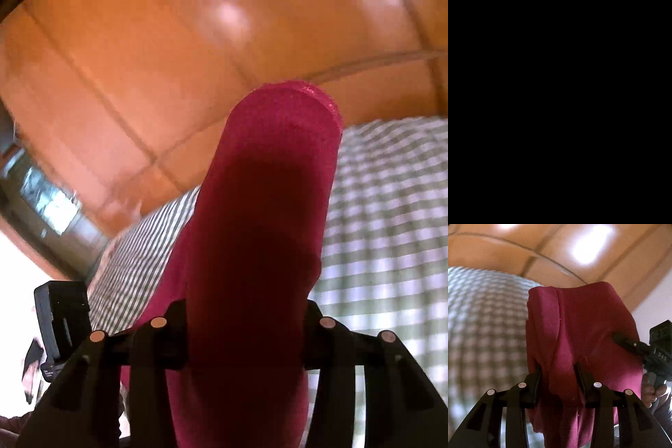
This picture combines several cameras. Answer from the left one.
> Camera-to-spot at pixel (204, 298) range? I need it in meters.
Its depth is about 0.086 metres.
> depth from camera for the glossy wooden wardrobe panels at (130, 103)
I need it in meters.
0.493 metres from the camera.
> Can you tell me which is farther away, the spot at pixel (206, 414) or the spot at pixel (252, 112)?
That would be the spot at pixel (252, 112).
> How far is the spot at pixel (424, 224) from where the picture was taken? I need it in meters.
Its depth is about 0.156 metres.
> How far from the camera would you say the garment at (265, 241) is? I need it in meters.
Depth: 0.084 metres.
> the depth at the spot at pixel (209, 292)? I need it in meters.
0.085 metres or so.
